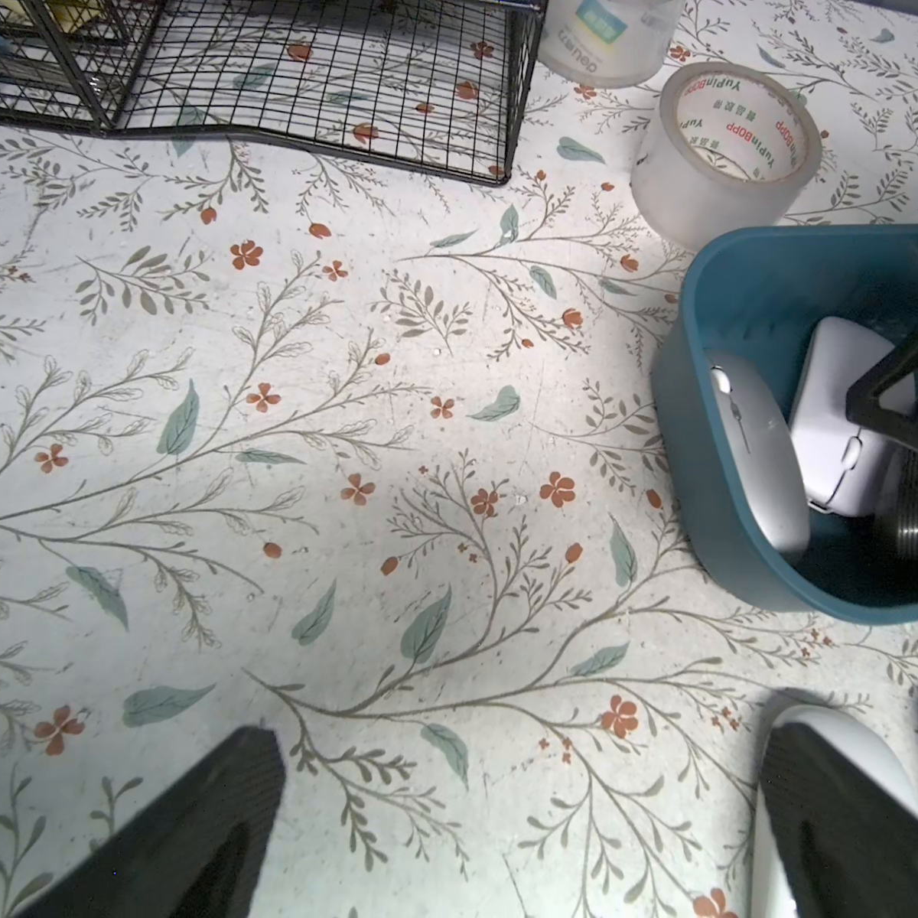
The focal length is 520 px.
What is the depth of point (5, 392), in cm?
22.6
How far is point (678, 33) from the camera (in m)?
0.381
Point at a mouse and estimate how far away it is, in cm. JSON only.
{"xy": [757, 437], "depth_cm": 22.2}
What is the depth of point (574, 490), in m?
0.248
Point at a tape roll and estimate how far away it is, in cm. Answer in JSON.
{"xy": [737, 144], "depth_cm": 33.0}
